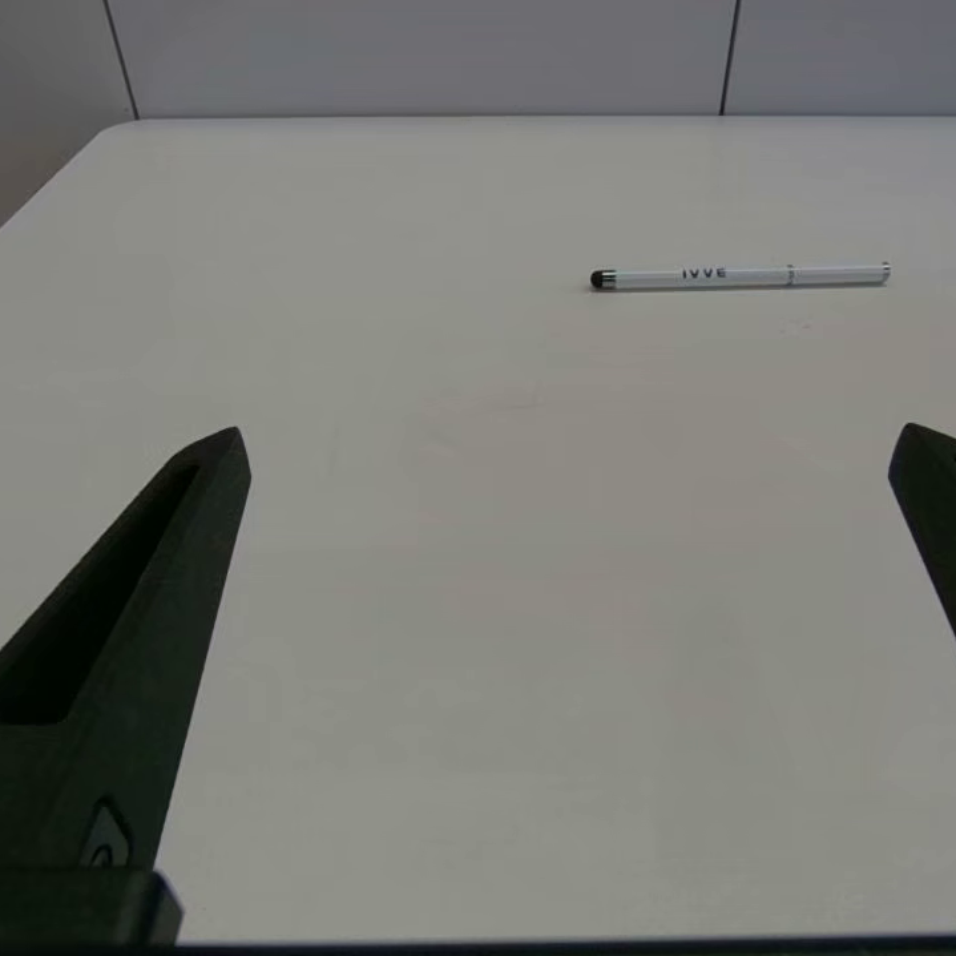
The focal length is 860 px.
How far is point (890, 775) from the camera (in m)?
0.214
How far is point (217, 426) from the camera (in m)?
0.327
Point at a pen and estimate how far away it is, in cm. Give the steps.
Location: (690, 279)
Edges: (590, 281), (889, 272)
Size in the image = √((889 − 590)² + (281 − 272)²) = 299 px
Physical size ≈ 14.3 cm
Depth = focal length × physical size / size in the image = 860 × 14.3 / 299 = 41.1 cm
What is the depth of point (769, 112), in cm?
59.1
